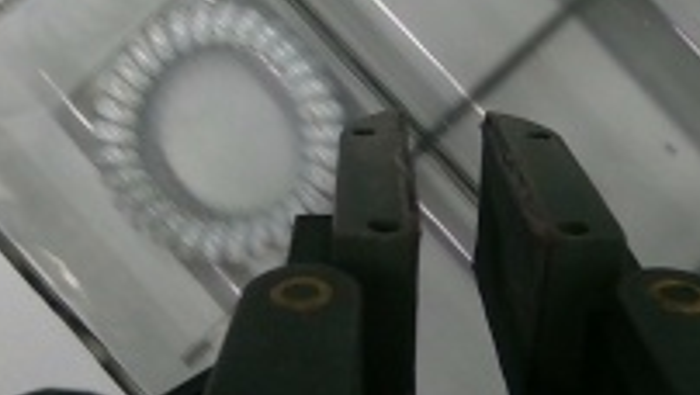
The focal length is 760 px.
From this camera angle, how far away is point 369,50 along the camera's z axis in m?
0.154

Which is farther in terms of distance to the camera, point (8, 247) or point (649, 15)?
point (649, 15)

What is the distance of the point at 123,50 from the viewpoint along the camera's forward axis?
0.158 m

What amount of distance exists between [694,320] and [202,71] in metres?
0.117

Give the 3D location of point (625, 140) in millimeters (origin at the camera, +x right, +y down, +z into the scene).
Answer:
(56, -12, 152)

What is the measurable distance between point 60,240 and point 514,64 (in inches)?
4.03

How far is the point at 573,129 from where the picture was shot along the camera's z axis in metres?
0.152

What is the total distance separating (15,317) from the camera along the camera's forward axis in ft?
0.542

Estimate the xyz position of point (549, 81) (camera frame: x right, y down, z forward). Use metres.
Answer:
(0.041, -0.024, 0.152)

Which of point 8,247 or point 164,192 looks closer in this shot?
point 8,247

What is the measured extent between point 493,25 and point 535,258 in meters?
0.089

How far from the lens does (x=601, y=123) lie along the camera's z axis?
0.498 ft

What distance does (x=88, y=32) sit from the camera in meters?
0.158

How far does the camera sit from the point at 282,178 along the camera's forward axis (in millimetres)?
157

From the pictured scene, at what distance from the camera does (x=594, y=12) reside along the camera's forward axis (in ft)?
0.493

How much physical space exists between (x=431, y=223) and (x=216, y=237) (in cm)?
4.5

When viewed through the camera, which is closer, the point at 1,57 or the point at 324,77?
the point at 1,57

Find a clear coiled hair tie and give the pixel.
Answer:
(213,136)
